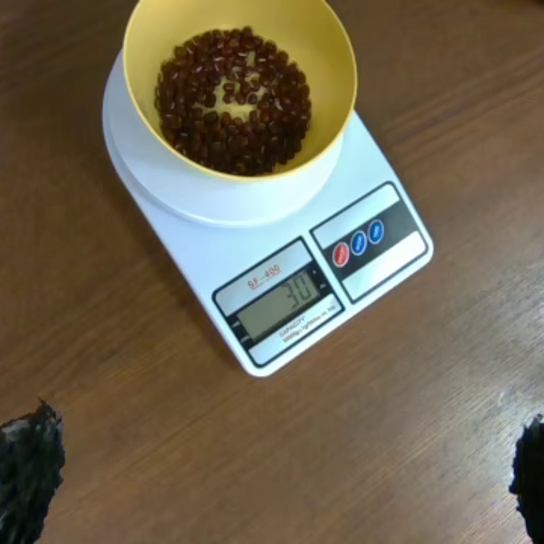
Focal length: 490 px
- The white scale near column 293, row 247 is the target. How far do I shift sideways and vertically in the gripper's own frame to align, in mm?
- Go 2 millimetres to the left and 49 millimetres down.
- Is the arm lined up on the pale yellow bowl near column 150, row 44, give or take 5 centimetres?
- no
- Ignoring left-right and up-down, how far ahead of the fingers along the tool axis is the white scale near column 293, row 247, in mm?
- 214 millimetres from the fingertips.
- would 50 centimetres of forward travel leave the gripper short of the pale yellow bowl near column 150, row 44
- no
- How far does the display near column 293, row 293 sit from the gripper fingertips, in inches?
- 8.5 inches away.
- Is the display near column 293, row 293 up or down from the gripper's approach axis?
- In the end effector's frame, pointing straight at the display near column 293, row 293 requires the gripper to move down.
